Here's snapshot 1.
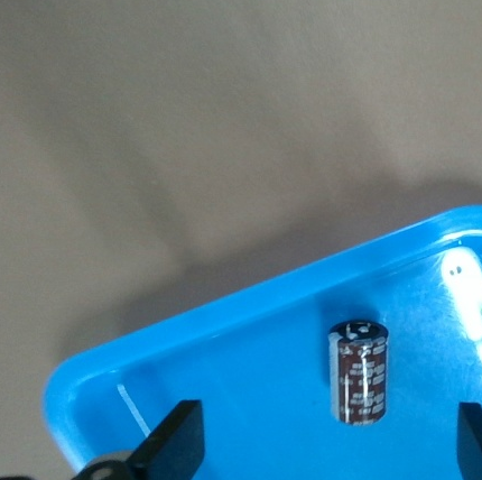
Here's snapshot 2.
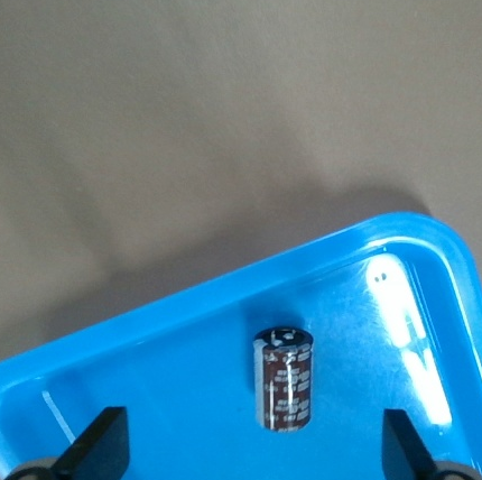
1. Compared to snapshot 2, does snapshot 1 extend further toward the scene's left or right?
left
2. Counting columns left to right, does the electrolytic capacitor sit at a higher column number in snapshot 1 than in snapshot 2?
yes
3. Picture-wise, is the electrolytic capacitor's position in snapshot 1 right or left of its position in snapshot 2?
right
